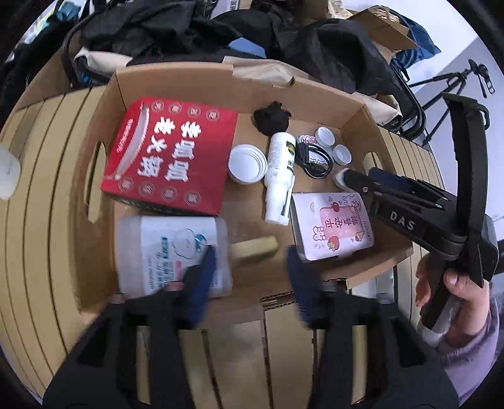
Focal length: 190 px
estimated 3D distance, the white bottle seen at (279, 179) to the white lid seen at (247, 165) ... 0.033 metres.
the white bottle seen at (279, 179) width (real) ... 0.029 metres.
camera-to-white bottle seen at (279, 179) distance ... 0.182 metres.
